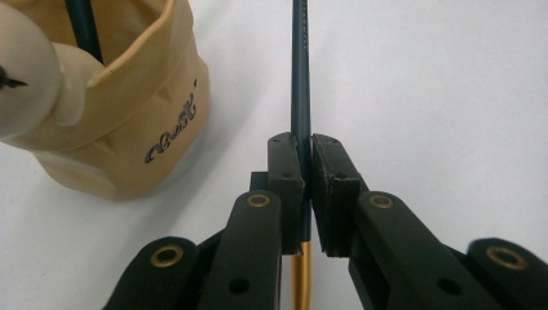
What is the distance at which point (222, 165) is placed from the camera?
148 mm

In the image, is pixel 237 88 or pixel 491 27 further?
pixel 491 27

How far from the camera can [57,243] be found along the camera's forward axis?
0.431ft

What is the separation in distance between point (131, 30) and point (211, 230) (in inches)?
3.90

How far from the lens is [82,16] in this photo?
9.8 cm

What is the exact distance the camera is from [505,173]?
157 millimetres

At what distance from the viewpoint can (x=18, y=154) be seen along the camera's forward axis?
143 millimetres

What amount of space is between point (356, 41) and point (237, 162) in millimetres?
108

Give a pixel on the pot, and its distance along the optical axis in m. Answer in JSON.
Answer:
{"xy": [128, 122], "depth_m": 0.090}

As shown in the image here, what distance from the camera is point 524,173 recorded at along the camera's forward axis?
6.22 inches

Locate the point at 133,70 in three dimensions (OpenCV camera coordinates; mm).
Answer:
(-40, -24, 79)

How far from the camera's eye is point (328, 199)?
0.250 feet

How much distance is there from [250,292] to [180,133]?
0.090m

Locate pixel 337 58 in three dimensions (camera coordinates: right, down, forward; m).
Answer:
(0.040, -0.060, 0.173)

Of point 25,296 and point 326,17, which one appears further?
point 326,17

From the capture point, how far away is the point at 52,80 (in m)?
0.061

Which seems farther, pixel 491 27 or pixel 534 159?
pixel 491 27

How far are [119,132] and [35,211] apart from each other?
8.7 cm

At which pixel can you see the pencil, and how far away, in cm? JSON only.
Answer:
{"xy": [300, 78], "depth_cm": 9.3}
